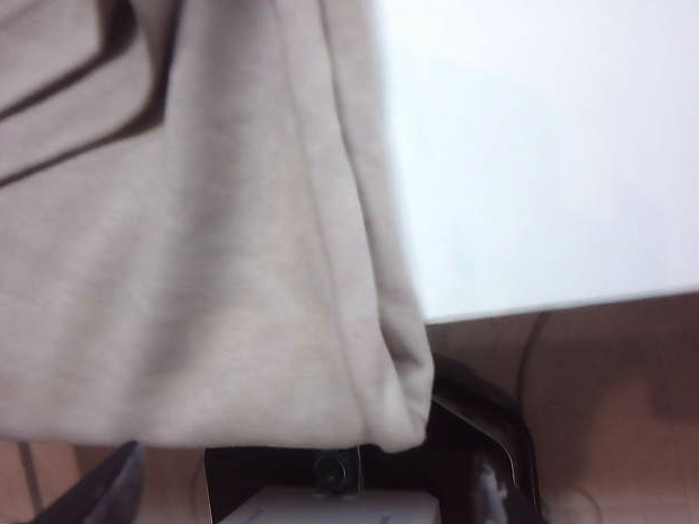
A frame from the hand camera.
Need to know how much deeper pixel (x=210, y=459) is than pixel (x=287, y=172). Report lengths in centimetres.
77.6 cm.
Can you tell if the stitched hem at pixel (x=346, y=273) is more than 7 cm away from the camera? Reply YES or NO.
YES.
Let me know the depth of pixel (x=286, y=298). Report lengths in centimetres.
13.1 cm.
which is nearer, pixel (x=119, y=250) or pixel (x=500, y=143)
Pixel (x=500, y=143).
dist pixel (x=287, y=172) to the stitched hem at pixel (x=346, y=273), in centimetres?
3.0 cm.
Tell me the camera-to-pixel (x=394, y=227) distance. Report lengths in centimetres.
12.0 cm.
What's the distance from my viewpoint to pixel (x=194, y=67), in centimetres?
13.4 cm.
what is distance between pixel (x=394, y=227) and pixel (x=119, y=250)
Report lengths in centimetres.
8.1 cm.
